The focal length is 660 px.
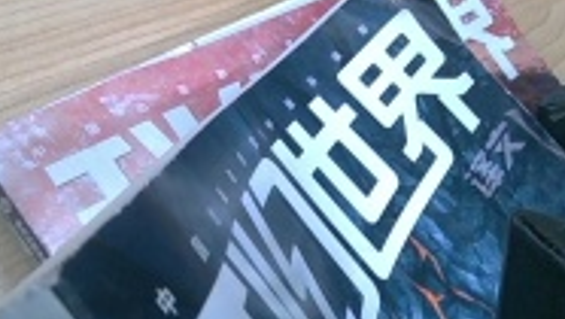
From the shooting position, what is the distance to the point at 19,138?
136 millimetres

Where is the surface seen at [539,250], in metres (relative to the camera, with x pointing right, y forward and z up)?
(0.036, 0.093, -0.013)

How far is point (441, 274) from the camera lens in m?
0.161

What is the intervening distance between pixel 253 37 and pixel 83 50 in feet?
0.154

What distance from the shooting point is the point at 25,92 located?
16.9 cm

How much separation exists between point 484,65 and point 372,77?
1.86 inches

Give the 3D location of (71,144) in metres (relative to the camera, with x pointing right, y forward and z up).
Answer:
(-0.045, 0.140, 0.003)

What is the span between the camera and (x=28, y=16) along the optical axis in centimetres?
18.0

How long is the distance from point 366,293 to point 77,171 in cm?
6.7

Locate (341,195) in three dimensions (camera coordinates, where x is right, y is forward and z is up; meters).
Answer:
(0.014, 0.155, -0.009)

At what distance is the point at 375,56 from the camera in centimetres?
18.7

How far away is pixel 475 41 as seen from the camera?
0.230 meters

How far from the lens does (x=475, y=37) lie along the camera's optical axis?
231mm

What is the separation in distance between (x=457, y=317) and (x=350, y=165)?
4.5cm

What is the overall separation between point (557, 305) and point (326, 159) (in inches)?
3.07

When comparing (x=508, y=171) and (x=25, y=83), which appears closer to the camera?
(x=25, y=83)

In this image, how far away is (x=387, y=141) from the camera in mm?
175

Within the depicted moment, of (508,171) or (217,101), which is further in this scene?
(508,171)

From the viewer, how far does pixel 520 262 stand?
0.321 feet

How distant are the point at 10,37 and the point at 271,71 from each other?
0.070 meters
